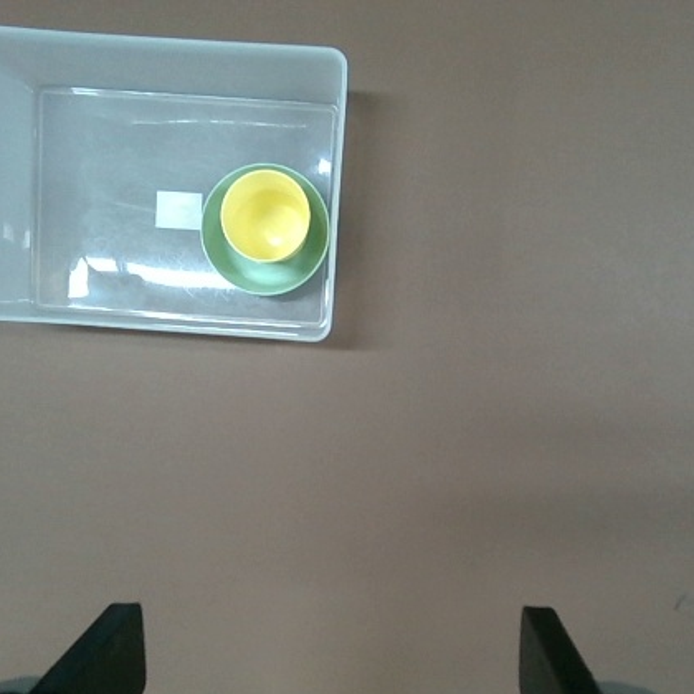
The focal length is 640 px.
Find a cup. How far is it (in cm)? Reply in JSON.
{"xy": [265, 213], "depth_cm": 56.2}
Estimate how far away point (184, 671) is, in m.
0.660
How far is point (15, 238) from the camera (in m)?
0.602
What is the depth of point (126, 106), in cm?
61.6
